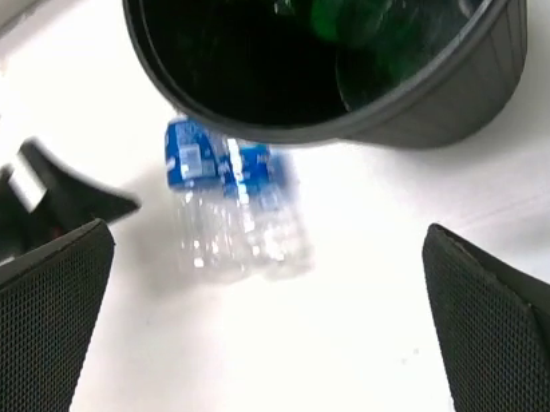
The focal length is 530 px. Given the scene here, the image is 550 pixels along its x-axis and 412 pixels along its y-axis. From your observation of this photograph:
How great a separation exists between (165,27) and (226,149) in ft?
0.820

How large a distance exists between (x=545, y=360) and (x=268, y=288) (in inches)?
19.61

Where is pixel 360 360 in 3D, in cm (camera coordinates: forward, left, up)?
(51.8, -8.4, -15.0)

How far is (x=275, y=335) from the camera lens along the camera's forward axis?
567mm

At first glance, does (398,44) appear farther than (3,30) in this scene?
No

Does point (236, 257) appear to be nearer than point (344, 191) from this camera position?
No

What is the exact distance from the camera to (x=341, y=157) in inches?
20.85

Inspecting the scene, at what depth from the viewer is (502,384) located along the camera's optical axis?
0.096 m

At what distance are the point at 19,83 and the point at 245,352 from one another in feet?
1.765

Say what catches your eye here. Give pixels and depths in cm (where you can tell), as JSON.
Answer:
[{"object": "green bottle", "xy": [376, 7], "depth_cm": 36.2}, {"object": "black bin", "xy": [450, 102]}]

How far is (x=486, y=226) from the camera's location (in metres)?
0.459

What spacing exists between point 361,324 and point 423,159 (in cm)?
17.1

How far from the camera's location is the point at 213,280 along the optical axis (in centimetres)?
60.8

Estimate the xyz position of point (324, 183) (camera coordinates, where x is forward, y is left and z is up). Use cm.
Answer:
(53.9, -5.1, 2.3)

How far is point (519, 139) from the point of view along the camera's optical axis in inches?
17.51

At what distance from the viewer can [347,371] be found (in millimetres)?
525

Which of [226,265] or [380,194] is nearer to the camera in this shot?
[380,194]

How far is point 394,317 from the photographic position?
50.1 cm
